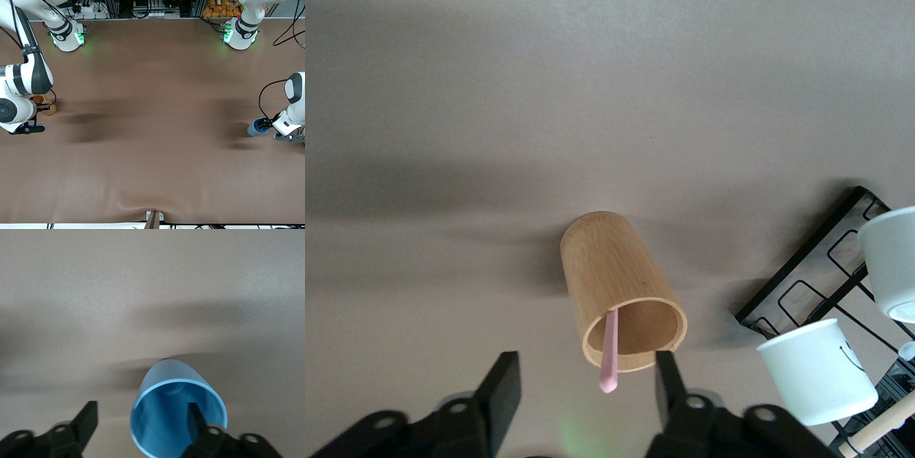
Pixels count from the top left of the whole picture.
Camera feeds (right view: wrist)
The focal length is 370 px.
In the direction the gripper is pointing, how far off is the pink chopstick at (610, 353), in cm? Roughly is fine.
Looking down the gripper's axis, the fingertips are behind the pink chopstick at (610, 353) by 3 centimetres.
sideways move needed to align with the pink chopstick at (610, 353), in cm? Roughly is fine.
To line the gripper up with the pink chopstick at (610, 353), it needs to move 1 centimetre right.
